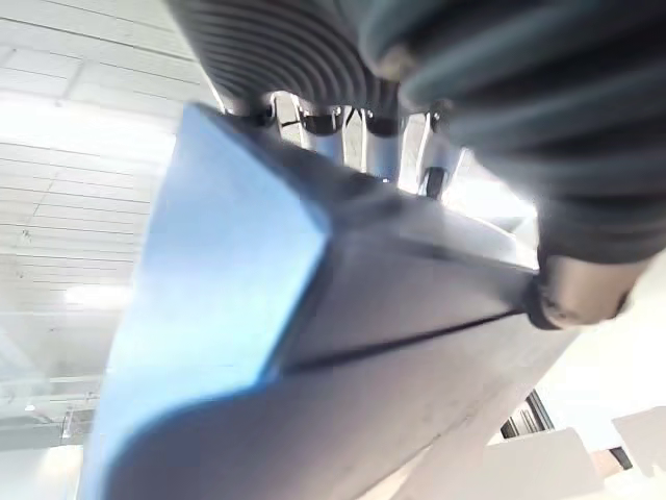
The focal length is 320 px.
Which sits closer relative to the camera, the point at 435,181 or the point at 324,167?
the point at 324,167

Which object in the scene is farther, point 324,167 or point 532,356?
point 532,356

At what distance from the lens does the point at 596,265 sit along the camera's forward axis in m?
0.068

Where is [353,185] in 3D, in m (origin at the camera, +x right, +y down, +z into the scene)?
(0.003, -0.017, 0.065)

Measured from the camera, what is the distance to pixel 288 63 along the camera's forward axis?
0.071 m

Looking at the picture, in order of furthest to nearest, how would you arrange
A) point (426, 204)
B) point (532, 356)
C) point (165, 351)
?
point (532, 356), point (426, 204), point (165, 351)

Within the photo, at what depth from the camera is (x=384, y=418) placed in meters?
0.086

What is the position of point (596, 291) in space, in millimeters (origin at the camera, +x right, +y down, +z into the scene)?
(58, 5, 73)

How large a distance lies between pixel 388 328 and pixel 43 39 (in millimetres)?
2232

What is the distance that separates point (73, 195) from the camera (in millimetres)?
2034

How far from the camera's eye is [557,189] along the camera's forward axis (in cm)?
5.9

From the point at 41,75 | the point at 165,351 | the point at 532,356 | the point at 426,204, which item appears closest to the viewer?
the point at 165,351

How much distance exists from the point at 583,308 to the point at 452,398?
48 mm

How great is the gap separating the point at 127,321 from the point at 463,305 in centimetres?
7.9

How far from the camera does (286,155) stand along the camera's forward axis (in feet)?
0.202

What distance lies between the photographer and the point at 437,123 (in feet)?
0.393

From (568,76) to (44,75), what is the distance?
2.296m

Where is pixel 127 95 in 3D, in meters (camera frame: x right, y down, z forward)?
(-1.122, -0.915, 1.722)

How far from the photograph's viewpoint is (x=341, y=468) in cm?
9.2

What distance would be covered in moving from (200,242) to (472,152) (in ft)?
0.182

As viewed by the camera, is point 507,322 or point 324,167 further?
point 507,322

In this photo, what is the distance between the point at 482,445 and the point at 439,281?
0.199m

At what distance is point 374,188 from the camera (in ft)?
0.238
